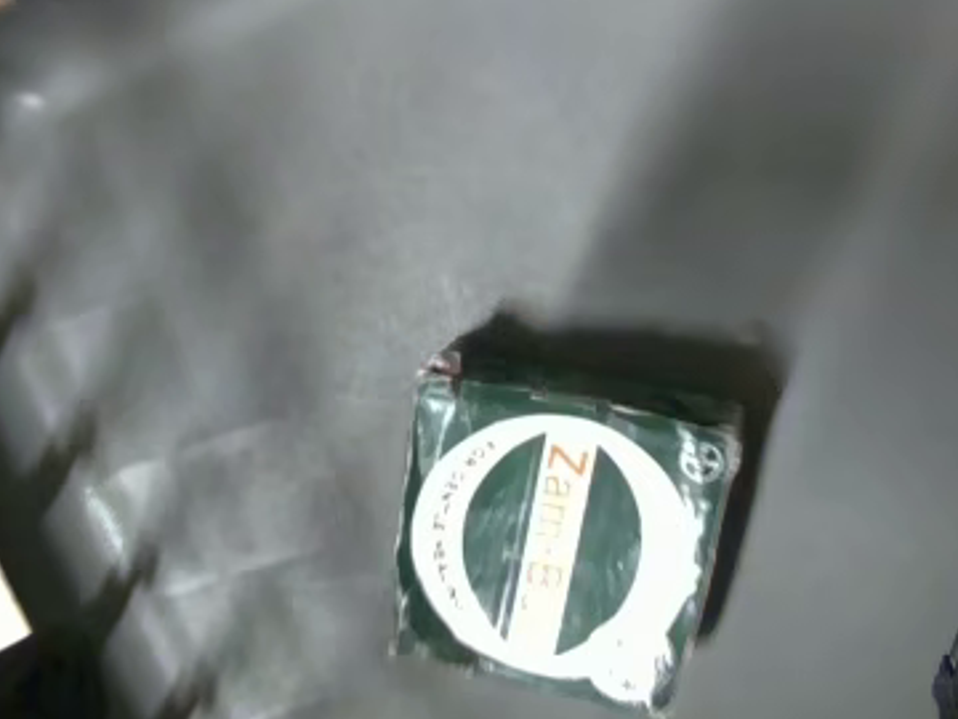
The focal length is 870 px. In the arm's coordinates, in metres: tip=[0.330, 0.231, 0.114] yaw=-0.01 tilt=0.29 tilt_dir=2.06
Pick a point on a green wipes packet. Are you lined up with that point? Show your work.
Green wipes packet: pixel (573, 470)
Going straight down, the gripper lands at: (558, 474)
Error right in the picture: about 0.003 m
Error up in the picture: about 0.001 m
Picture right, in the arm's axes = (cos(yaw), sin(yaw)) = (cos(-0.01), sin(-0.01)) = (1.000, -0.010)
Picture up, in the arm's axes = (-sin(yaw), cos(yaw)) = (0.010, 1.000)
Move = error right * picture right + error up * picture up = 0.003 * (1.000, -0.010) + 0.001 * (0.010, 1.000) = (0.003, 0.001) m
New position = tip + move = (0.330, 0.231) + (0.003, 0.001) = (0.333, 0.232) m
Length of the move = sqrt(0.003^2 + 0.001^2) = 0.003 m
Lined up (within 0.02 m)? 0.003 < 0.02, so yes
